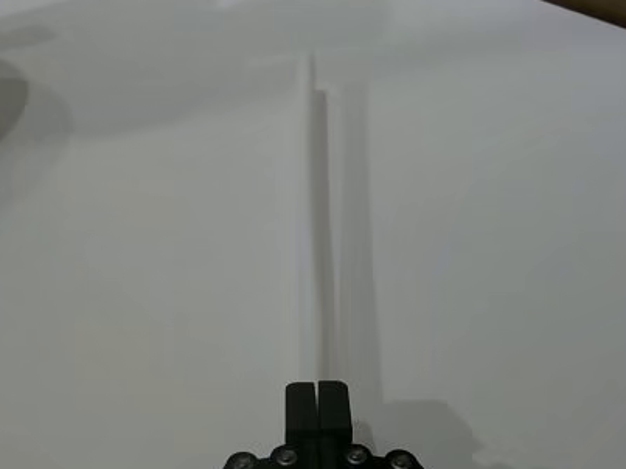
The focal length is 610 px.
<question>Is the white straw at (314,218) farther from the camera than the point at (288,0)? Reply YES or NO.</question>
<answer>NO</answer>
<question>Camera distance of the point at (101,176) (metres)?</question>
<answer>0.253 m</answer>
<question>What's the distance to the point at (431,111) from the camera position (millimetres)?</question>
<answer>273 mm</answer>
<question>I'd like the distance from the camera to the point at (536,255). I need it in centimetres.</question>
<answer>22.4 cm</answer>
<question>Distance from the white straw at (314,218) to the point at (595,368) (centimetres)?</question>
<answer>10.9 cm</answer>
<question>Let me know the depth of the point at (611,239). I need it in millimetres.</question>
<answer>228 mm</answer>
